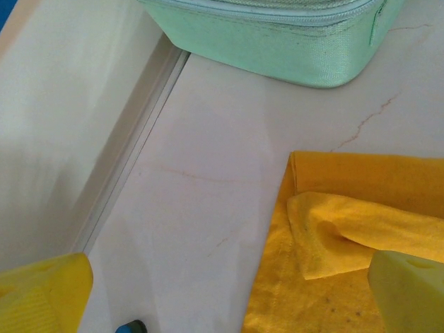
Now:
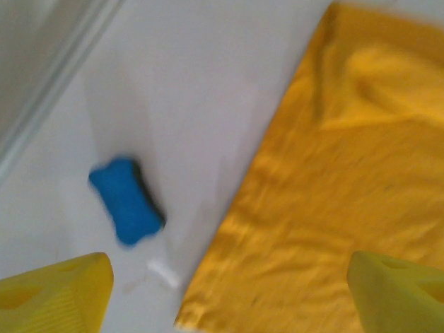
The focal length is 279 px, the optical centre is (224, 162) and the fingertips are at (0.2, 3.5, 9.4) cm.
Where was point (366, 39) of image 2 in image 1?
[325, 189]
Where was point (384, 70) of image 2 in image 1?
[351, 217]
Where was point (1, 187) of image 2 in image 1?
out of view
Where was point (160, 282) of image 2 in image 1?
out of view
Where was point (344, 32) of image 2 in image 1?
[306, 180]
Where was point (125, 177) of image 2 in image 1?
out of view
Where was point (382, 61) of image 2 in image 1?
[344, 210]
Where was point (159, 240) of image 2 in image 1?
out of view
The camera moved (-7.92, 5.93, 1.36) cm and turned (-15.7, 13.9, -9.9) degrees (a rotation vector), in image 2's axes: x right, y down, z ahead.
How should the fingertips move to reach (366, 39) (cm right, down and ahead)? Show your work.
In image 1: (325, 189)
Lens distortion: small
Corrected for the turn = (325, 189) rotated by (15.7, -13.9, 9.9) degrees = (254, 123)
Shift in x = 254 - 366 = -112 px
Pixels from centre = 254 - 224 = 30 px
Depth = (focal length * move right - pixels from centre * move ahead) / shift = (279 * (-7.92) - 30 * 1.36) / (-112) = (-2209.68 - 40.8) / (-112) = -2250.48 / (-112) = 20.1 cm
Right of the camera: about 10.4 cm
Down from the camera: about -9.0 cm
From the fingertips = (right, down, depth) - fingertips = (10.4, -9.0, 20.1) - (0.2, 3.5, 9.4) = (10.2, -12.5, 10.7) cm
Is that point where the fingertips would close? no
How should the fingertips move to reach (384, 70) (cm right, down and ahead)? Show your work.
In image 1: (351, 217)
Lens distortion: small
Corrected for the turn = (351, 217) rotated by (15.7, -13.9, 9.9) degrees = (270, 152)
Shift in x = 270 - 384 = -114 px
Pixels from centre = 270 - 224 = 46 px
Depth = (focal length * move right - pixels from centre * move ahead) / shift = (279 * (-7.92) - 46 * 1.36) / (-114) = (-2209.68 - 62.56) / (-114) = -2272.24 / (-114) = 19.9 cm
Right of the camera: about 11.5 cm
Down from the camera: about -6.7 cm
From the fingertips = (right, down, depth) - fingertips = (11.5, -6.7, 19.9) - (0.2, 3.5, 9.4) = (11.3, -10.2, 10.5) cm
Is that point where the fingertips would close? no
